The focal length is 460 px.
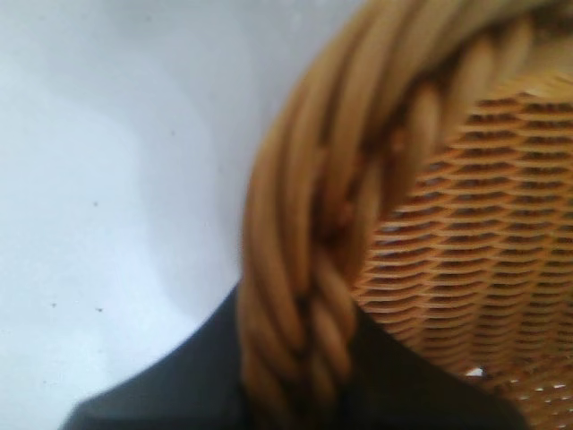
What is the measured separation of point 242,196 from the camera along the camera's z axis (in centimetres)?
15.4

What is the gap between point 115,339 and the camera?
163 millimetres

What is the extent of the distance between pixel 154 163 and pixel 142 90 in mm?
22

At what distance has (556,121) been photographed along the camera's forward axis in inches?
5.85

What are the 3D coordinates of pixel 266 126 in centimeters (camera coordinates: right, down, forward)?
(-0.8, -2.4, 14.6)

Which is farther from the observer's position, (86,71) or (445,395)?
(86,71)

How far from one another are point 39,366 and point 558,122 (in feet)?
0.624

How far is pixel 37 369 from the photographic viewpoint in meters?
0.160

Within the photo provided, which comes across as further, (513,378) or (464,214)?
(513,378)

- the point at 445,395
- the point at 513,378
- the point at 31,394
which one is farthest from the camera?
the point at 513,378

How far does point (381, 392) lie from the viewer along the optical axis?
0.062m

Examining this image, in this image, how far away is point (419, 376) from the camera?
6.8 centimetres

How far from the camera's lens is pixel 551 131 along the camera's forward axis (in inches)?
5.91

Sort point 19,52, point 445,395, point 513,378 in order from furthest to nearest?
point 513,378 → point 19,52 → point 445,395

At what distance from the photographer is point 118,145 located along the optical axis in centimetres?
13.6

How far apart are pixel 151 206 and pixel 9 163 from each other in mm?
40

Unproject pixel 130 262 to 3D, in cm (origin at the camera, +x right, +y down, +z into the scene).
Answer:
(-5.3, 1.9, 15.2)

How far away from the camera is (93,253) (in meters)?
0.148

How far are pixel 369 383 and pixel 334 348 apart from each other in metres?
0.014

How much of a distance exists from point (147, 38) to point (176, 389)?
0.318ft

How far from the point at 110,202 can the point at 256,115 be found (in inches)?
2.05

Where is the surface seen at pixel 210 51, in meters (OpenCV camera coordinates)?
(-0.023, -0.043, 0.132)

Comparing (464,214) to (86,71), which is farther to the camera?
(464,214)
